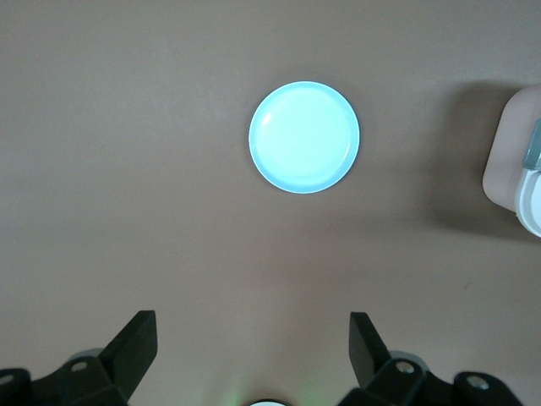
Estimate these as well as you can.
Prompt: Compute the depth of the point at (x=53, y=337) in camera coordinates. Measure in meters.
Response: About 0.693 m.

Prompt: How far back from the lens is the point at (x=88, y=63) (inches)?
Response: About 22.3 in.

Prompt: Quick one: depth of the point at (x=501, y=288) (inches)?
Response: About 24.0 in.

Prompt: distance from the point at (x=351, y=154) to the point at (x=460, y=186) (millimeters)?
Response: About 203 mm.

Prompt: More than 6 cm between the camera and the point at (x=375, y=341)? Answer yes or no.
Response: Yes.

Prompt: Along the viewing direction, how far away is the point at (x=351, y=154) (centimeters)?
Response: About 56.0 cm.

